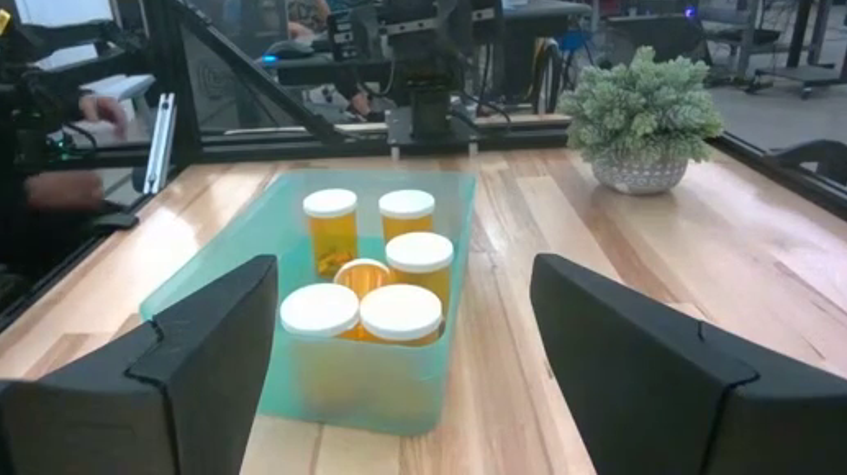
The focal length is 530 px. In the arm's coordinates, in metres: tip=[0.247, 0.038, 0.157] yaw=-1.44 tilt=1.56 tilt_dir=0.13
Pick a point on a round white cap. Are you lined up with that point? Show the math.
Round white cap: pixel (421, 248)
Spot straight below the gripper: below the image
Gap right in the image ≈ 0.028 m
Gap up in the image ≈ 0.220 m
Image right, in the arm's axes = (cos(yaw), sin(yaw)) = (cos(-1.44), sin(-1.44)) = (0.130, -0.991)
Image up, in the arm's axes = (-sin(yaw), cos(yaw)) = (0.991, 0.130)
Move = gap right × image right + gap up × image up = 0.028 × (0.130, -0.991) + 0.220 × (0.991, 0.130) = (0.222, 0.001) m
New position = tip + move = (0.247, 0.038) + (0.222, 0.001) = (0.469, 0.039) m
Distance to move = √(0.222² + 0.001²) = 0.222 m
Lined up (within 0.02 m)? 0.222 ≥ 0.02, so no
